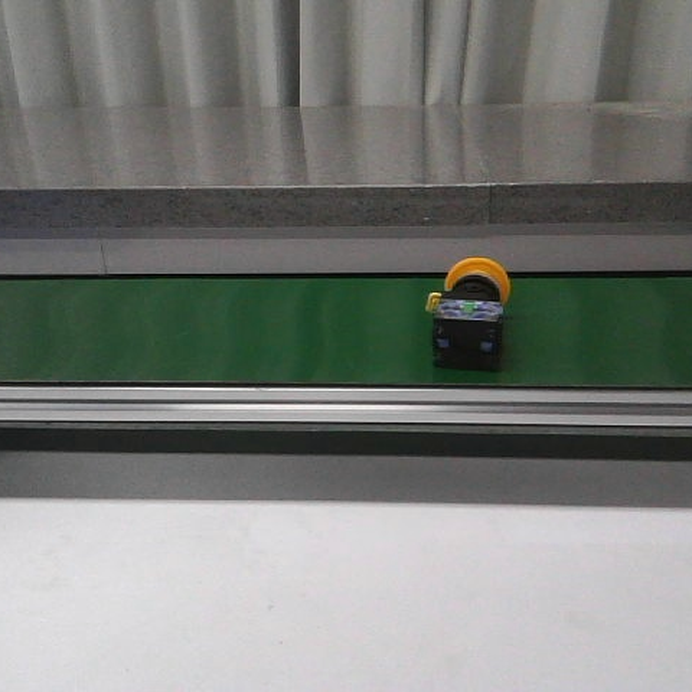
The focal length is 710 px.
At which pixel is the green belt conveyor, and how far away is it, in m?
(312, 351), 0.391 m
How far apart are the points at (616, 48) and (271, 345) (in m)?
1.067
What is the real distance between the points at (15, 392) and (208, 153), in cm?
98.9
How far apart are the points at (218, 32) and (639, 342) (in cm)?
109.1
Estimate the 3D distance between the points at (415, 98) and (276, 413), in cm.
96.9
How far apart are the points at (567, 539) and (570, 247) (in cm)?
39.0
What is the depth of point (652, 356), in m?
0.378
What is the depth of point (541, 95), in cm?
124.6
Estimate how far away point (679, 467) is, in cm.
40.0
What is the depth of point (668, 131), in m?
1.242
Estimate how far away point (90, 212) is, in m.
0.669
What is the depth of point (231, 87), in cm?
128.8
